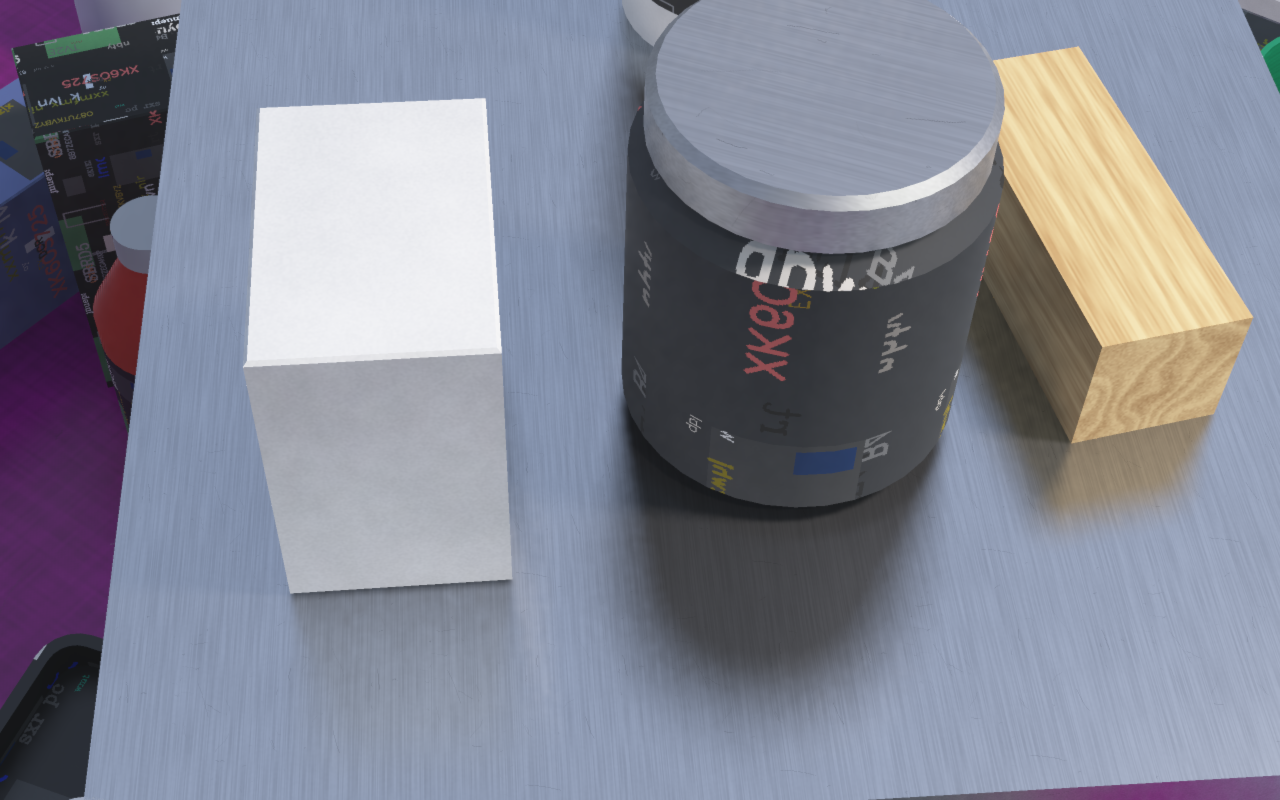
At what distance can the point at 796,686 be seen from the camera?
1.266 ft

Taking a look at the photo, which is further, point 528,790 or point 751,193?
point 528,790

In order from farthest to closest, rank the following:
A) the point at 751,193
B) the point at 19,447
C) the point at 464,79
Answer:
the point at 19,447 → the point at 464,79 → the point at 751,193

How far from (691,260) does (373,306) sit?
0.062m

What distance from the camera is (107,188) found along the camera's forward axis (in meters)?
0.773

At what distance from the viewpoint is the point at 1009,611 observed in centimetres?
39.9

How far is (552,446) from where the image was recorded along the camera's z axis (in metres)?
0.425

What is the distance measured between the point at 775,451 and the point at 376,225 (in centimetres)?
9.6

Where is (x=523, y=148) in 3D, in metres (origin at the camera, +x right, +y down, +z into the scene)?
(-0.030, -0.065, 0.488)

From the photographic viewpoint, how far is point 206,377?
43.5cm

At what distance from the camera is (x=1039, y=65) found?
46.3 centimetres

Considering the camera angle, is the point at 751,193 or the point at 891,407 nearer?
the point at 751,193

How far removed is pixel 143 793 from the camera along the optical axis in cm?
36.7

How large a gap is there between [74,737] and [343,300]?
0.451 metres

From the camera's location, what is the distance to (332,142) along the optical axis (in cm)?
37.8

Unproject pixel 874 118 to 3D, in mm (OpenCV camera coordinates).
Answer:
(45, -54, 357)

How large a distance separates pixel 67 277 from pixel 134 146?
0.146 meters
